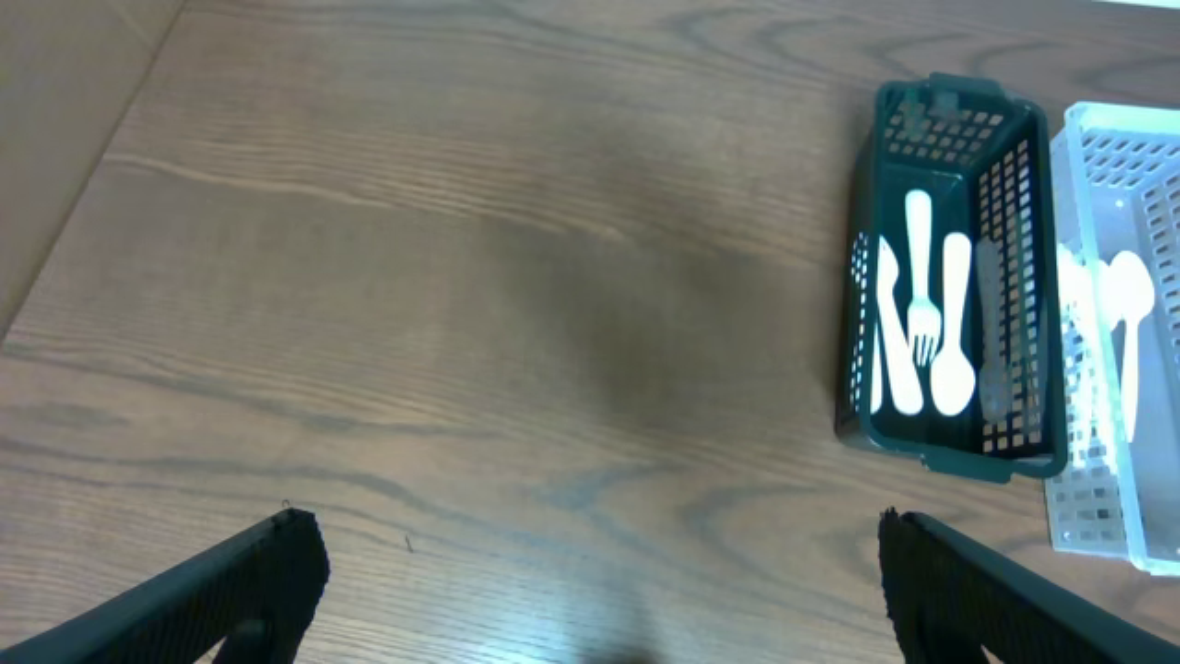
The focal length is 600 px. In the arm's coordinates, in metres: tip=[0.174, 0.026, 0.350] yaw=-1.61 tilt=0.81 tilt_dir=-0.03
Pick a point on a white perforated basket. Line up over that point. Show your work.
White perforated basket: at (1112, 498)
Going straight down, the gripper lands at: (595, 552)
Gap right in the picture ≈ 0.330 m
Gap up in the picture ≈ 0.033 m
Picture right, in the arm's axes = (cos(yaw), sin(yaw)) = (cos(-1.61), sin(-1.61)) = (-0.039, -0.999)
Picture up, in the arm's axes = (-sin(yaw), cos(yaw)) = (0.999, -0.039)
Move = gap right * picture right + gap up * picture up = 0.330 * (-0.039, -0.999) + 0.033 * (0.999, -0.039) = (0.020, -0.331) m
New position = tip + move = (0.174, 0.026) + (0.020, -0.331) = (0.194, -0.305) m
Length of the move = sqrt(0.020^2 + (-0.331)^2) = 0.332 m
Lined up before the move (within 0.02 m)? 0.332 >= 0.02, so no
